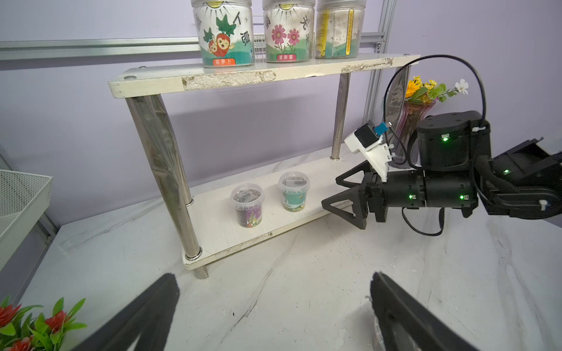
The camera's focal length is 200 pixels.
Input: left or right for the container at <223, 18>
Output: left
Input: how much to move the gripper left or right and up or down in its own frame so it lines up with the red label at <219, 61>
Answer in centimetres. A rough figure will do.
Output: 8 left, 9 up
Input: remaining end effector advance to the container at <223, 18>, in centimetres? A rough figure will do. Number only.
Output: 25
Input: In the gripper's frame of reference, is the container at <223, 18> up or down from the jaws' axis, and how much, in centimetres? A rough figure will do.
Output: 14 up
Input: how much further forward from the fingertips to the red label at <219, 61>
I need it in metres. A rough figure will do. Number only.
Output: 0.25
